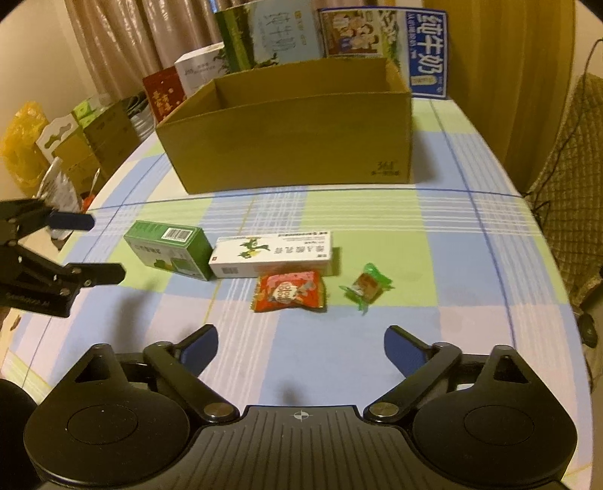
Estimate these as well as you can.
How much farther away does the spot at pixel (190,65) sit than the spot at pixel (415,395)? (in centimetres) Just the number.
44.8
Using depth, how far is the spot at pixel (190,65) from the spot at pixel (337,296)? (in centimetres) Just the number.
62.4
Give me the depth of the spot at pixel (98,246). (in centimetres) Just the number.
39.6
How far is the spot at pixel (257,98) located from the spot at pixel (440,57)? (in centimetres) Just the number.
41.5
Quick check: how far is the spot at pixel (415,395) from the spot at pixel (224,96)? (in centimetres) Just the number.
57.9
